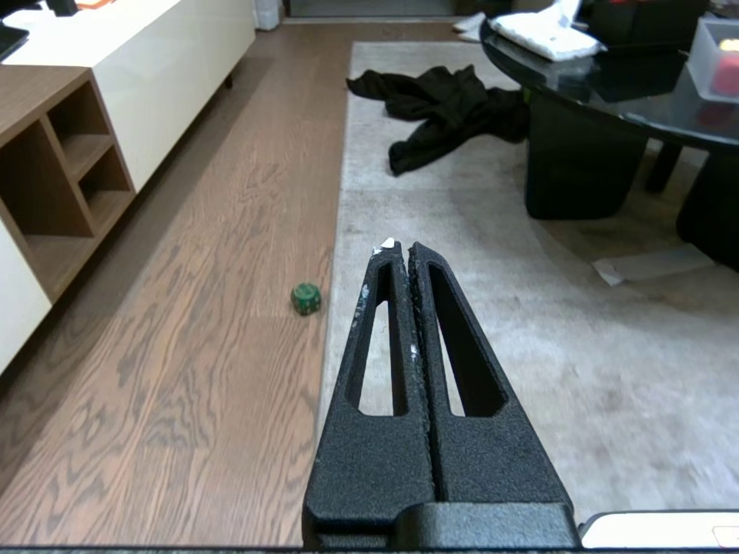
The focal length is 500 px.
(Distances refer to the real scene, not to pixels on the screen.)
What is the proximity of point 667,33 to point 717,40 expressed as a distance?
10.0 cm

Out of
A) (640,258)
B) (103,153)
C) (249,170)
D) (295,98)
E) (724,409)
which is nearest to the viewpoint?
(724,409)

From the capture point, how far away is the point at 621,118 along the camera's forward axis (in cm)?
75.2

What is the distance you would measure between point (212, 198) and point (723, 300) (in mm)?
1211

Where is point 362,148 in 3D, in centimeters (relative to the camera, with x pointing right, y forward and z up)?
(-3.3, 153.5, 38.9)

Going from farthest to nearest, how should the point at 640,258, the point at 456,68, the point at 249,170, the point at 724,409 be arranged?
the point at 456,68 > the point at 249,170 > the point at 640,258 > the point at 724,409

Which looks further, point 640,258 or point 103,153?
point 640,258

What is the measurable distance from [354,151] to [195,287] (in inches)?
26.72

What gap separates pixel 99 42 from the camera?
100.5cm

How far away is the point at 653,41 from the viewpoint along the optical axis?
94.1 cm

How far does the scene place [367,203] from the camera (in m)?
1.313

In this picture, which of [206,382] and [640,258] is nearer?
[206,382]

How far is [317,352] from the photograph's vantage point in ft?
3.108

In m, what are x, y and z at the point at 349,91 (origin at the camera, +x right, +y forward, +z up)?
(-0.087, 1.858, 0.684)

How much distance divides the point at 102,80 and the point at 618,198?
3.827 ft

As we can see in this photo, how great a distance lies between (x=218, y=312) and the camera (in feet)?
3.357

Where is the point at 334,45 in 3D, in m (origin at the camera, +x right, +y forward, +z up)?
(-0.169, 2.239, 1.031)

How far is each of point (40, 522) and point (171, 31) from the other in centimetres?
113.8

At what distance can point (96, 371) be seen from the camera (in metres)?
0.908

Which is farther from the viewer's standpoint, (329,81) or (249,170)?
(329,81)

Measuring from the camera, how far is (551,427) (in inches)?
32.40

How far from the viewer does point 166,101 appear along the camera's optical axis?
126.9cm

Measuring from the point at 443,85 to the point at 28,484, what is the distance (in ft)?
4.959
